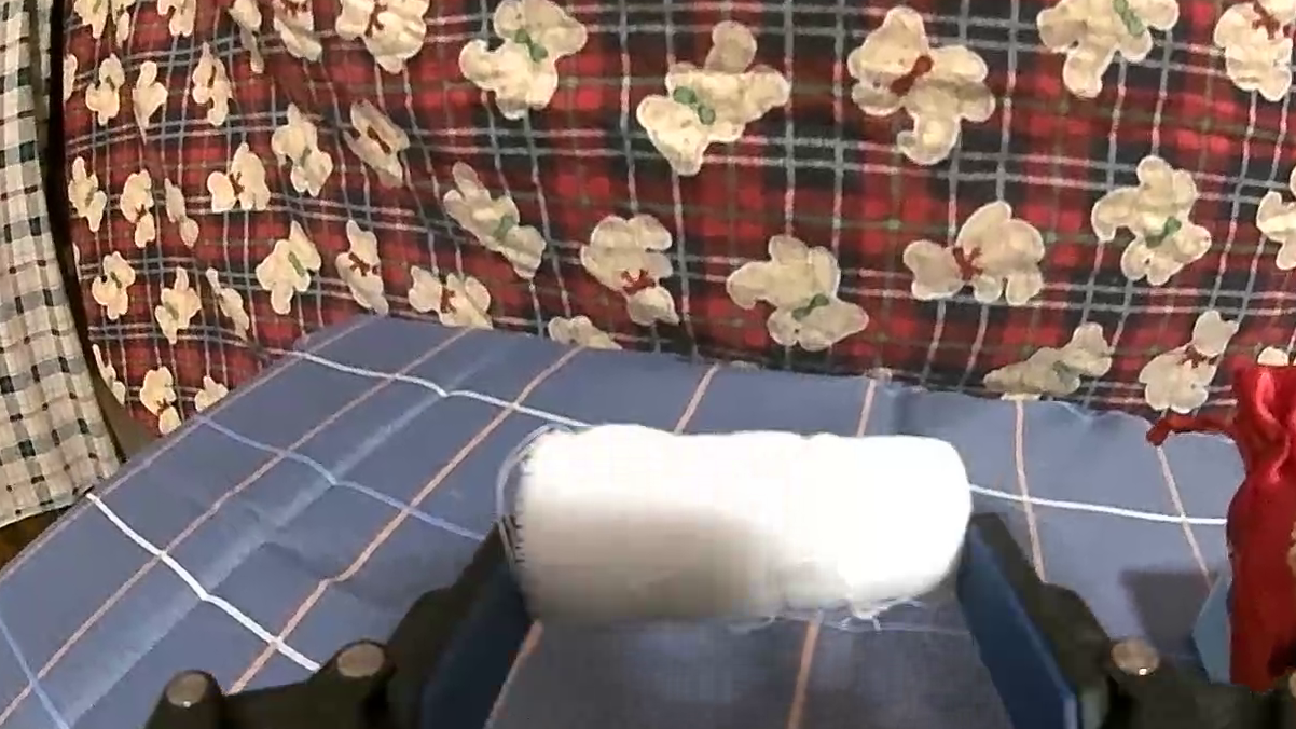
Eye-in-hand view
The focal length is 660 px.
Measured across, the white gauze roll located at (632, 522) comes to 3 centimetres.
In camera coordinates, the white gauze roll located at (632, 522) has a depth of 10 centimetres.
